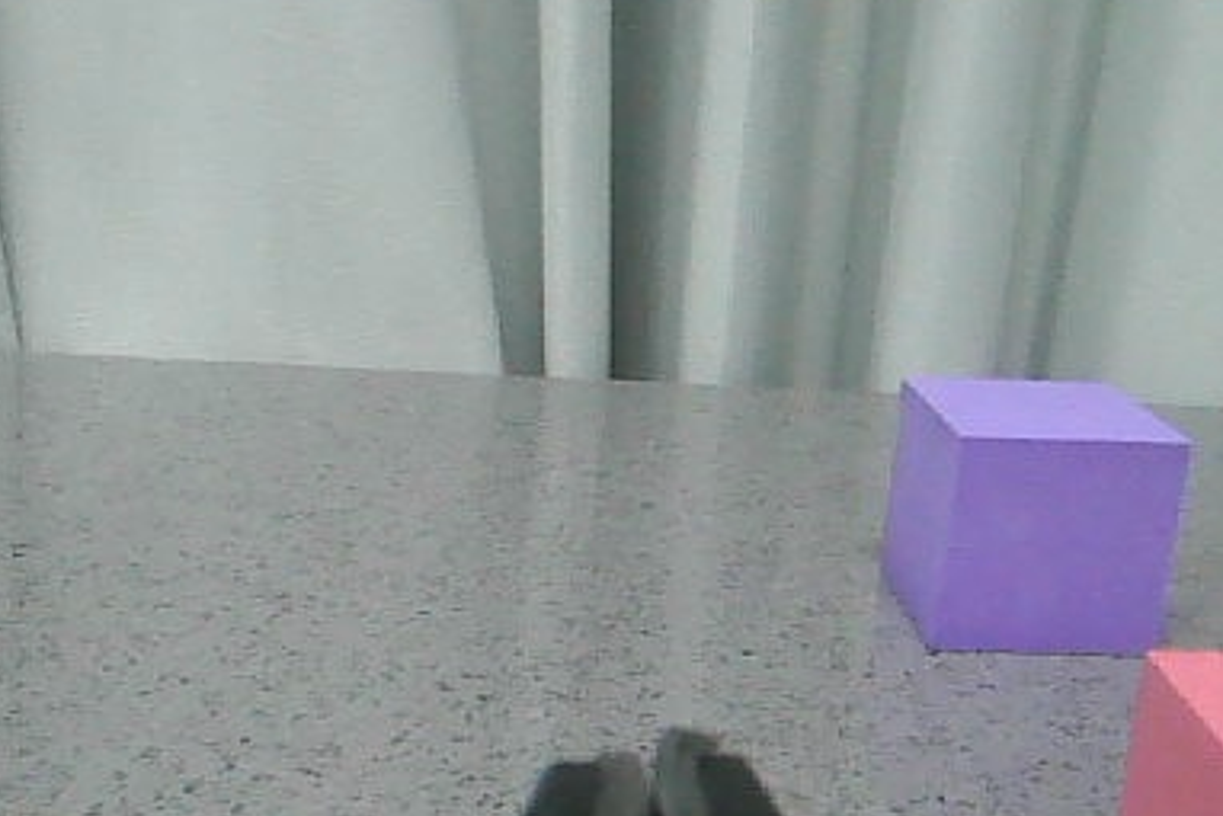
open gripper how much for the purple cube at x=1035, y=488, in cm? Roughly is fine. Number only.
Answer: 8
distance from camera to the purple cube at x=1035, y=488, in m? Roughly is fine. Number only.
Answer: 0.40
